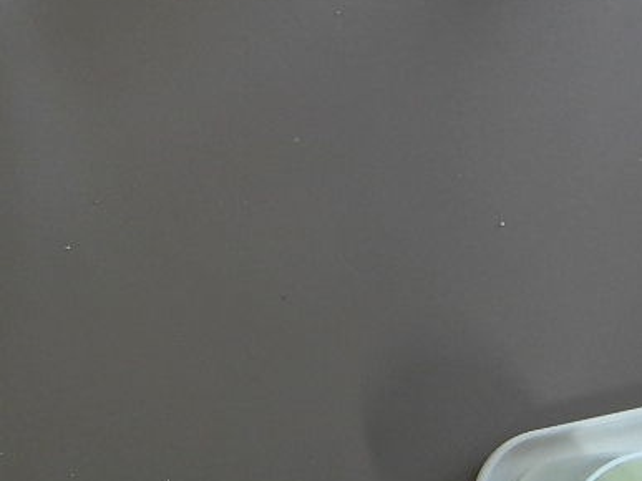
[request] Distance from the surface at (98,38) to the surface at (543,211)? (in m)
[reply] 0.230
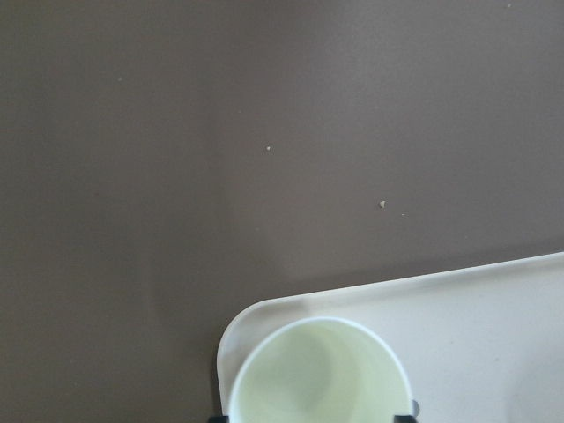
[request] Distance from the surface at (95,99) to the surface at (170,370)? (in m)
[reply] 0.177
